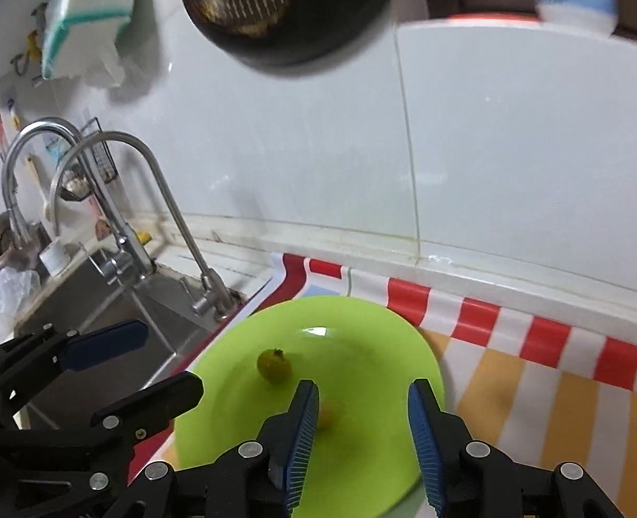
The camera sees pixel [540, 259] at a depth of 21 centimetres.
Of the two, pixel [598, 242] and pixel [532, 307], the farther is pixel [532, 307].
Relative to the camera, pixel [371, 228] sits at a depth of 30 centimetres.
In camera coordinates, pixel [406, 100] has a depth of 21 centimetres.
